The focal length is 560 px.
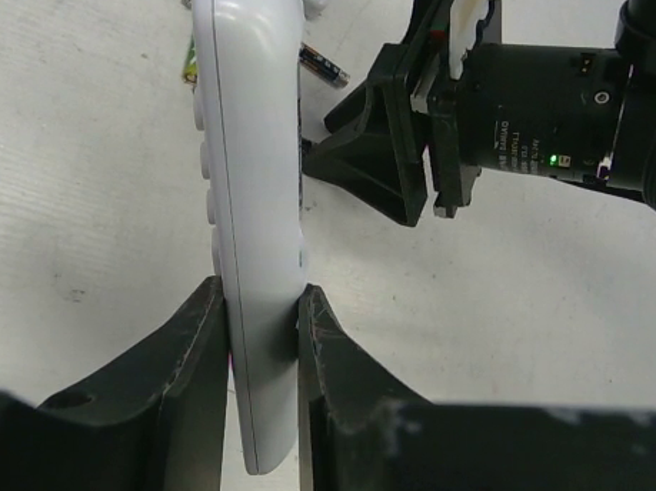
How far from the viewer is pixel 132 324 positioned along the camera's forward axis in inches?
10.55

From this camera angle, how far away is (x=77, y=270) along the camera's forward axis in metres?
0.256

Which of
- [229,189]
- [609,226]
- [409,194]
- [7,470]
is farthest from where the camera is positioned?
[609,226]

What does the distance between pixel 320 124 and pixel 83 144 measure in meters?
0.145

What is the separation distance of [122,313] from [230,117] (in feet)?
0.638

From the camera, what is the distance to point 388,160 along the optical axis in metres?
0.289

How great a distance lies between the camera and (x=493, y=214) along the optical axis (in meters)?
0.436

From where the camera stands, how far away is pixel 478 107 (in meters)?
0.243

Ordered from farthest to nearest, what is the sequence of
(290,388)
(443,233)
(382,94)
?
(443,233) → (382,94) → (290,388)

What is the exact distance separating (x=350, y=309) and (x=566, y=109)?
0.169 meters

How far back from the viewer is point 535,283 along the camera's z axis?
1.488 feet

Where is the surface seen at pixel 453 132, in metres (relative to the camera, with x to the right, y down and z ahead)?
(0.053, -0.048, 0.240)

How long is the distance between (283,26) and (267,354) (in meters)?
0.056

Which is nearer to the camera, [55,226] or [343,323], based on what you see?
[55,226]

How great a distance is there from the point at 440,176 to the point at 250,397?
0.676 ft

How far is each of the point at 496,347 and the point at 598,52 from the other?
241 mm

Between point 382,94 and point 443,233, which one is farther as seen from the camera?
point 443,233

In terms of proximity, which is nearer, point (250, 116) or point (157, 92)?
point (250, 116)

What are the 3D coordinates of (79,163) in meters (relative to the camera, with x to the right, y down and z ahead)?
(-0.120, -0.040, 0.262)

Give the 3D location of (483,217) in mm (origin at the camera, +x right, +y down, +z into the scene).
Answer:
(115, -21, 428)

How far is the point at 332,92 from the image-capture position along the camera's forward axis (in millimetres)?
358

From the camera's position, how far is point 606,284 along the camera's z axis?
51.2 cm

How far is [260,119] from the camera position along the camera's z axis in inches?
3.94
